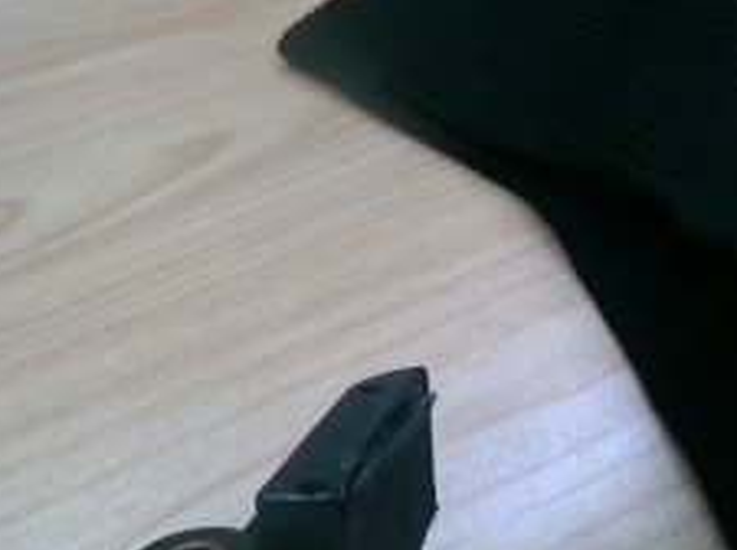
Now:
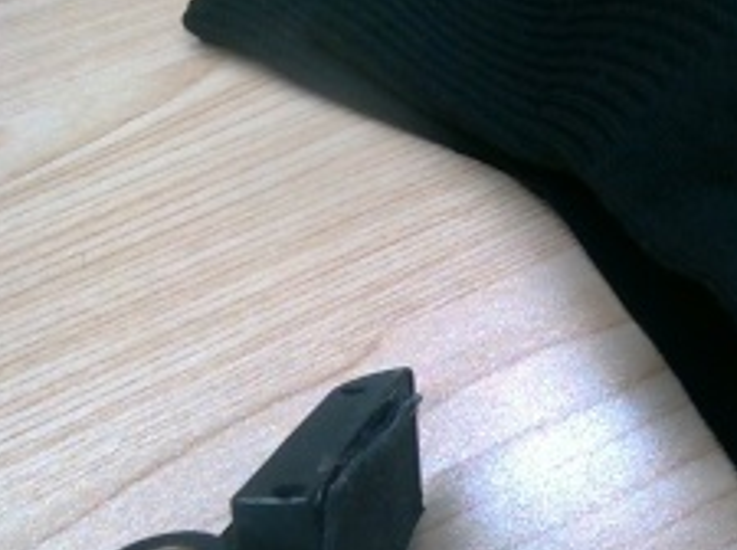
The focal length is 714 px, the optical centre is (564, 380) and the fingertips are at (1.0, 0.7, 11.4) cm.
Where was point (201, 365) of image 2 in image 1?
[215, 421]
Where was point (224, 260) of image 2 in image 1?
[233, 327]
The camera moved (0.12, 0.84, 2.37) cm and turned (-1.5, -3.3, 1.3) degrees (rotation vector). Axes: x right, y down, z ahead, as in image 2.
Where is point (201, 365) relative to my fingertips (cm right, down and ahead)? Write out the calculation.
Same point in image 1: (215, 421)
Lens distortion: small
With the camera's turn undone = (215, 421) rotated by (1.5, 3.3, -1.3) degrees = (266, 409)
Shift in x = 266 - 201 = 65 px
Pixels from centre = 266 - 564 = -298 px
Depth = (focal length * move right - pixels from centre * move ahead) / shift = (714 * 0.12 - (-298) * 2.37) / 65 = (85.68 - (-706.26)) / 65 = 791.94 / 65 = 12.2 cm
Right of the camera = (x - centre x) * depth / focal length = (201 - 564) * 12.2 / 714 = -6.2 cm
Down from the camera = (y - centre y) * depth / focal length = (365 - 380) * 12.2 / 714 = -0.3 cm
From the fingertips = (right, down, depth) - fingertips = (-6.2, -0.3, 12.2) - (1.0, 0.7, 11.4) = (-7.2, -1.0, 0.8) cm
Between the fingers? no
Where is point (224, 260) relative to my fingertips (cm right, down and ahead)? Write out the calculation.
Same point in image 1: (233, 327)
Lens distortion: small
With the camera's turn undone = (233, 327) rotated by (1.5, 3.3, -1.3) degrees = (280, 317)
Shift in y = 317 - 260 = 57 px
Pixels from centre = 317 - 380 = -63 px
Depth = (focal length * move down - pixels from centre * move ahead) / shift = (714 * 0.84 - (-63) * 2.37) / 57 = (599.76 - (-149.31)) / 57 = 749.07 / 57 = 13.1 cm
Right of the camera = (x - centre x) * depth / focal length = (224 - 564) * 13.1 / 714 = -6.2 cm
Down from the camera = (y - centre y) * depth / focal length = (260 - 380) * 13.1 / 714 = -2.2 cm
From the fingertips = (right, down, depth) - fingertips = (-6.2, -2.2, 13.1) - (1.0, 0.7, 11.4) = (-7.2, -2.9, 1.7) cm
Between the fingers? no
